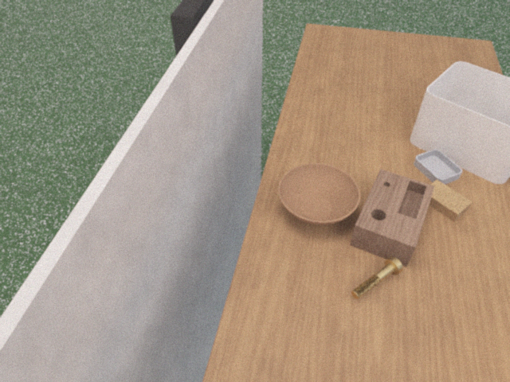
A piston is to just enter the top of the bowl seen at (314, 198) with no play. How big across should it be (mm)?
145
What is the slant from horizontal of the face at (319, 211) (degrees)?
0
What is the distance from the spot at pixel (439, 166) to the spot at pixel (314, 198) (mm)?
290
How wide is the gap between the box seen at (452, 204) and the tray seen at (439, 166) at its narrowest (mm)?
9
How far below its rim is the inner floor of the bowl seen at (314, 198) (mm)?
46
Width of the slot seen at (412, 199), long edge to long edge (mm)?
32
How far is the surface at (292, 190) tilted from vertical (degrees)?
47
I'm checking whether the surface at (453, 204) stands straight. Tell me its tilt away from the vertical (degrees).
89
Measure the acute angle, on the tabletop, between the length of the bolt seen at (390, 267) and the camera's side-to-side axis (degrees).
37
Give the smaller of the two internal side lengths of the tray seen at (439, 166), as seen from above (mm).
59
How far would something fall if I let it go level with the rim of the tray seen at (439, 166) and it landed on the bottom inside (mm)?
16
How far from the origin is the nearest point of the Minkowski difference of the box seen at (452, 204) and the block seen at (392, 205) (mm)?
7
